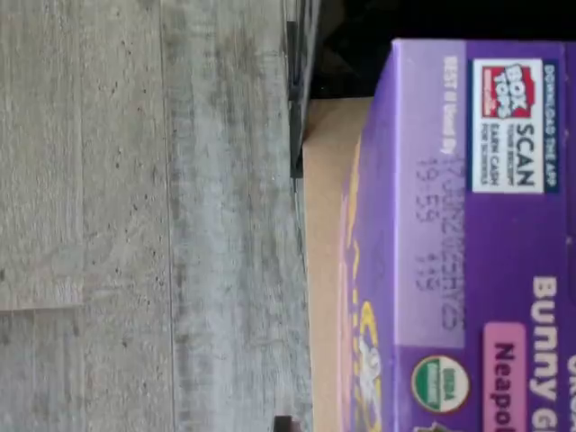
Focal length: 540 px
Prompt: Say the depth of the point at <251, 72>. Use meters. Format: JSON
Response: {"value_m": 0.381}

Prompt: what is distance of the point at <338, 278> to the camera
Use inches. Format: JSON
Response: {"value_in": 11.3}

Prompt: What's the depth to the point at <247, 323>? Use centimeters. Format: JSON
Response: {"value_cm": 36.6}

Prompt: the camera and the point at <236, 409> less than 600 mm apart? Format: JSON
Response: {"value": true}

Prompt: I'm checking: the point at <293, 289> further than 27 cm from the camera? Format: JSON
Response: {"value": true}

